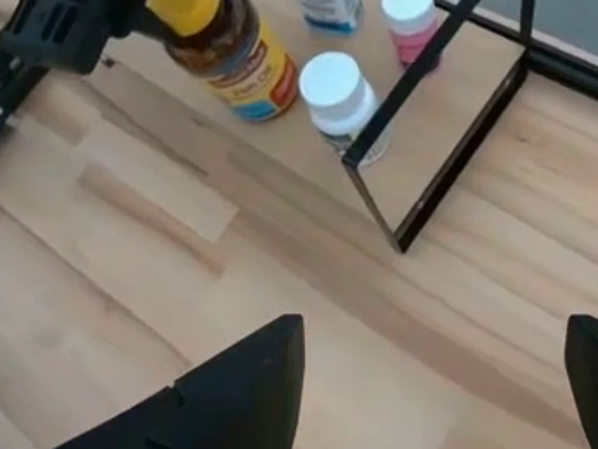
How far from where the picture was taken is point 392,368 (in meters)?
0.45

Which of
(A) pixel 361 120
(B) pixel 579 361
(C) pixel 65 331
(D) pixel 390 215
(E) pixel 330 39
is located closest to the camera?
(B) pixel 579 361

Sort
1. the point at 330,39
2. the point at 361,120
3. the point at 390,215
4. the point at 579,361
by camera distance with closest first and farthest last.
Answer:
the point at 579,361, the point at 361,120, the point at 390,215, the point at 330,39

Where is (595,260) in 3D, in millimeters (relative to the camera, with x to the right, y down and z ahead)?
(238, 29, 422)

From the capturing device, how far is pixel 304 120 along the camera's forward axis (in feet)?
1.65

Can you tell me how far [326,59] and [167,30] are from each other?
110mm

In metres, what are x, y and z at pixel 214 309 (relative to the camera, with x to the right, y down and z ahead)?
(-0.073, 0.076, 0.520)

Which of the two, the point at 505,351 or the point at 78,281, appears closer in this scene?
the point at 505,351

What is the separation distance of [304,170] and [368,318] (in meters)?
0.14

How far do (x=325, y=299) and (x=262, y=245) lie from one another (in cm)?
8.0

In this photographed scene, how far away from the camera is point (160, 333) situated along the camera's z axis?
52.9 cm

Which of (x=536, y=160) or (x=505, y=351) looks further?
(x=536, y=160)

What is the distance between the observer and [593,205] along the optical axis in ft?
1.44

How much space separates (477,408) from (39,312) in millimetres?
420

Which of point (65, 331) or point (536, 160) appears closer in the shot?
point (536, 160)

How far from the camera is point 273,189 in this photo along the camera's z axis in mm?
542

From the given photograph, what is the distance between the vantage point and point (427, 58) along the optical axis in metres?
0.32

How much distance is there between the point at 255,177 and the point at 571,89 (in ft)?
0.99

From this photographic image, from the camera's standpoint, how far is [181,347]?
518 mm

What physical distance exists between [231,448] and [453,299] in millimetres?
405

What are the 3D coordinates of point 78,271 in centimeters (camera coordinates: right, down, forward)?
(-20.9, 4.6, 58.2)

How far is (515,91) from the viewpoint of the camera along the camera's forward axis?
1.610ft

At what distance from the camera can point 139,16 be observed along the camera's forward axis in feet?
1.19
